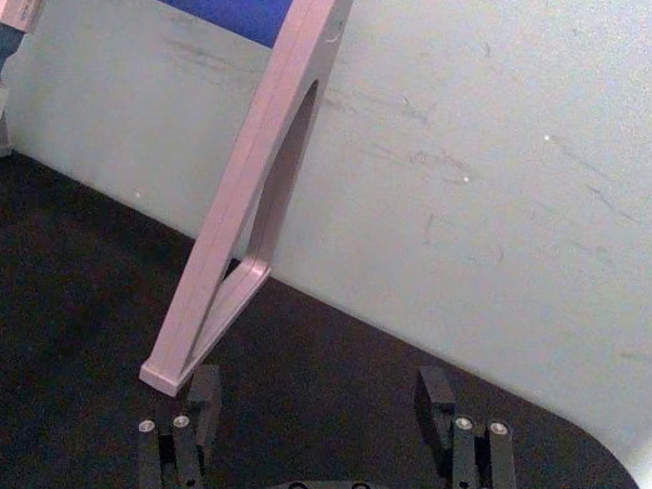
- Find the distance between pixel (x=382, y=275) and the camera. Use cm.
= 42.8
- Between pixel (x=61, y=69) and pixel (x=303, y=265), what's the distance (cm)?
= 28.2
- what is distance of pixel (x=43, y=150) to the camera
Use cm.
= 45.7
- Looking at this photo, is pixel (x=61, y=69) or pixel (x=105, y=420) farther from where the picture was taken?
= pixel (x=61, y=69)
